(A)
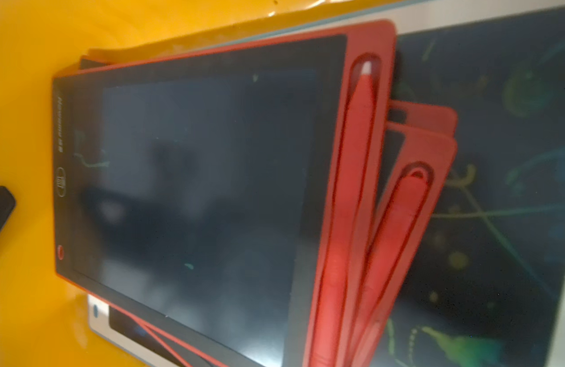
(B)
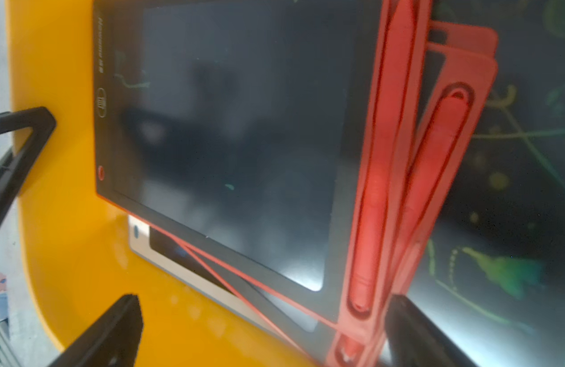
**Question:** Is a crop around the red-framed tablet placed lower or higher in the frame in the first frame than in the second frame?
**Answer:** lower

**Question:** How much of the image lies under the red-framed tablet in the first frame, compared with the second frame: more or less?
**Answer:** less

